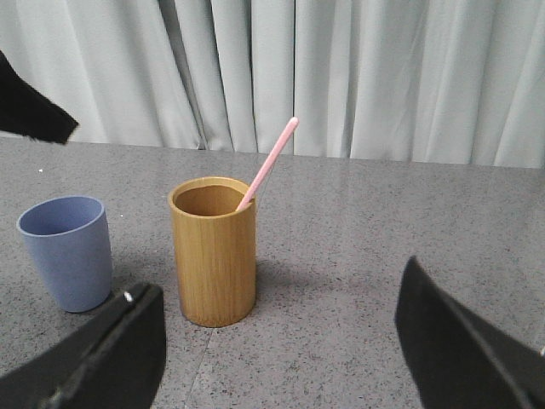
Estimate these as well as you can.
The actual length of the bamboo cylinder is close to 15.0 cm.
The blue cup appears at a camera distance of 40.9 cm.
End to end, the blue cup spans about 11.9 cm.
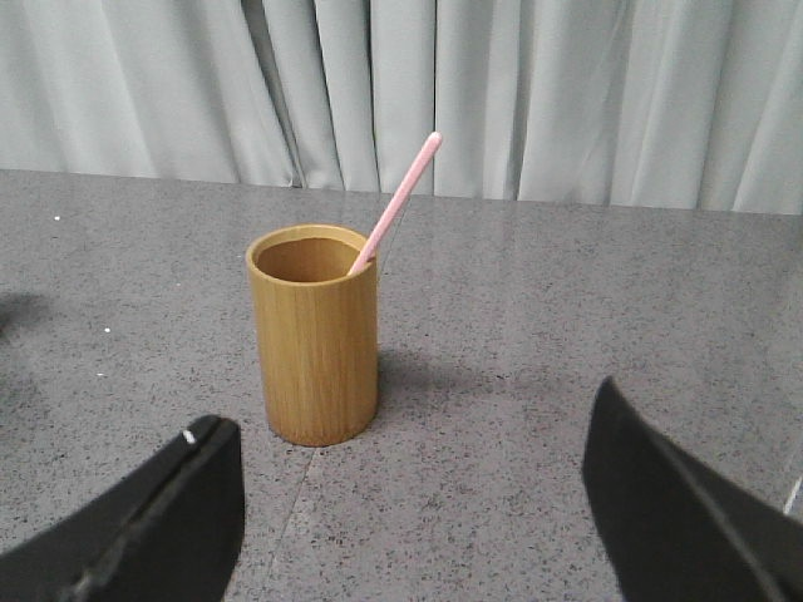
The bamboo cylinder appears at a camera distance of 36.4 cm.
